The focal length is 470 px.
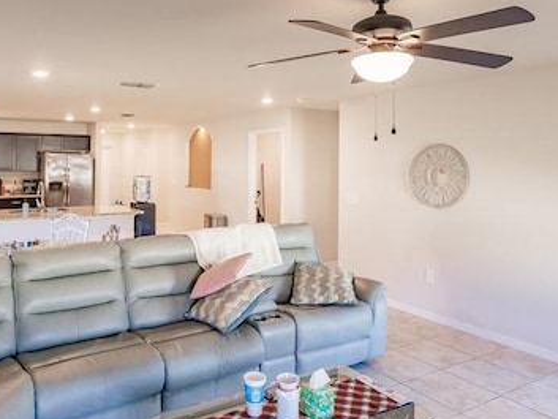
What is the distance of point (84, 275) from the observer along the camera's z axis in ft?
9.59

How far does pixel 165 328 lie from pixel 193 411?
87 centimetres

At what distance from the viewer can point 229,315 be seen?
3.03 metres

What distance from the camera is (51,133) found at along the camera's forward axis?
8305mm

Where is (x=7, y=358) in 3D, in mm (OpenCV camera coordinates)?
(-1483, 805, 2497)

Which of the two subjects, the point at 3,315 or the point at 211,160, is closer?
the point at 3,315

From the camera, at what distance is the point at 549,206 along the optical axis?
4.08 metres

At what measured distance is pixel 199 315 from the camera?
3.13 m

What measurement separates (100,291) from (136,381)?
67 cm

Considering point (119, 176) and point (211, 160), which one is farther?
point (119, 176)

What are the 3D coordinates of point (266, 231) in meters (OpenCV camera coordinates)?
(-0.12, 0.17, 3.91)

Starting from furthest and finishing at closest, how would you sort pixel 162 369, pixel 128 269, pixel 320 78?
pixel 320 78, pixel 128 269, pixel 162 369

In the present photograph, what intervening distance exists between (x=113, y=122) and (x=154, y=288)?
244 inches

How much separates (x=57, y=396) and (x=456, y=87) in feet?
13.7

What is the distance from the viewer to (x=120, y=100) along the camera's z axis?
5.63 m

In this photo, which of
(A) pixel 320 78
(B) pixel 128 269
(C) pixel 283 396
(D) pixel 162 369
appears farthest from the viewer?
(A) pixel 320 78

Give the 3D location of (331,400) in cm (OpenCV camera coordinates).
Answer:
(23, 88, 228)

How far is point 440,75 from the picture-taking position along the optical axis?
4.32 m

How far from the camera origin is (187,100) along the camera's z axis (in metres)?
5.74

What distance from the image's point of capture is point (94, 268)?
296cm

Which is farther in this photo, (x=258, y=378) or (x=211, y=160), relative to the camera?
(x=211, y=160)

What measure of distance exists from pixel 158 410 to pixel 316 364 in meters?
1.22

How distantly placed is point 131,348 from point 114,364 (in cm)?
16
